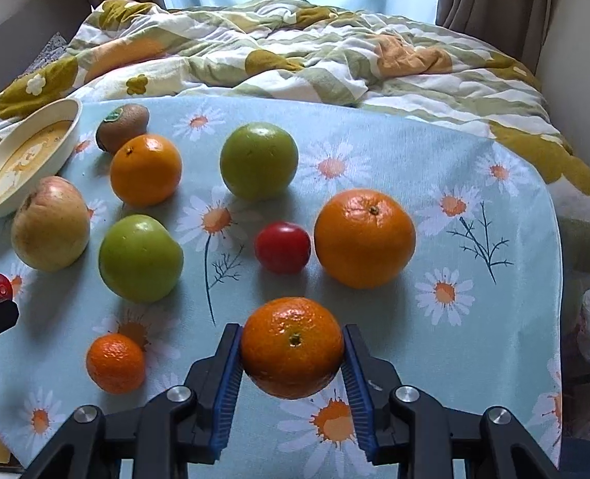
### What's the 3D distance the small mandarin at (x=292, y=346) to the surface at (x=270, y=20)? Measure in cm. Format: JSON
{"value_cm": 110.5}

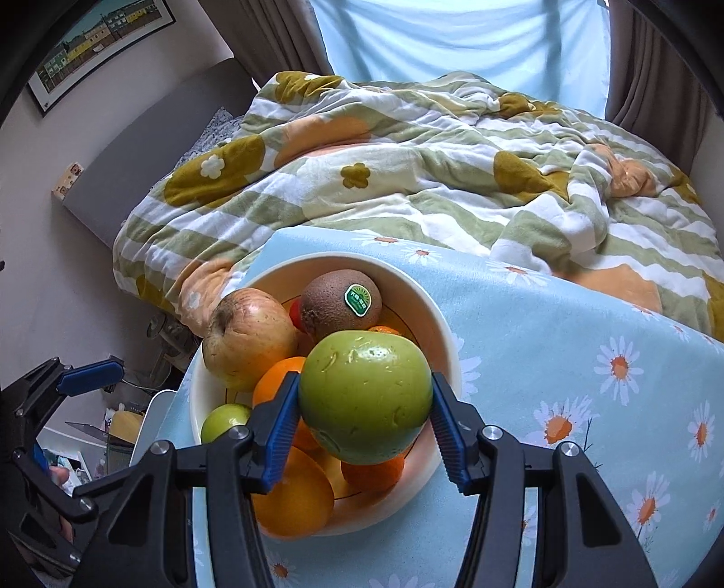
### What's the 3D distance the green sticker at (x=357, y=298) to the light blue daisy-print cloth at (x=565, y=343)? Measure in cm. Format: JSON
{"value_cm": 15.8}

